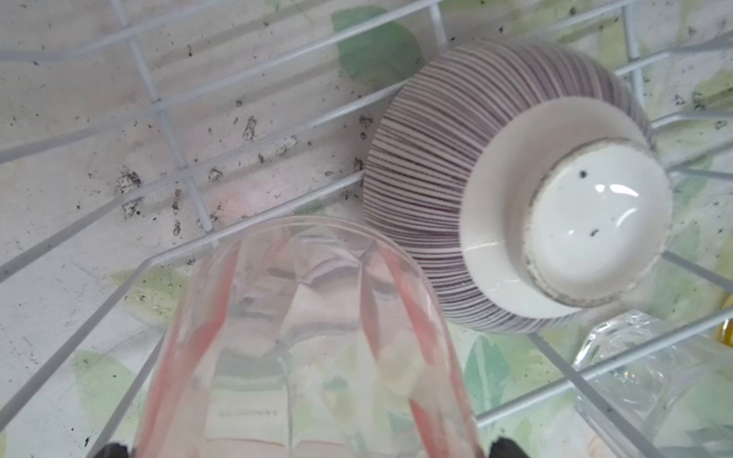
What's the distance from my viewpoint to the spot at [70, 322] (meters)? Answer in JSON.
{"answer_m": 0.188}
Compare the depth of the spot at [113, 254] and the spot at [520, 239]. Which is farther? Answer in JSON.
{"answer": "spot at [113, 254]"}
Can you tell how far the spot at [522, 430] is from the camera (meters)? Answer in JSON.
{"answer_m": 0.268}
depth from camera for the spot at [523, 67]
Report lengths in meters. Answer in JSON.
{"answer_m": 0.154}
Which has the larger depth value, the spot at [689, 170] or the spot at [290, 166]? Answer in JSON.
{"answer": "spot at [689, 170]"}
Tell me how far it is between the spot at [523, 67] and the spot at [520, 239]. Report lengths in meters. Answer in JSON.
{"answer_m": 0.054}
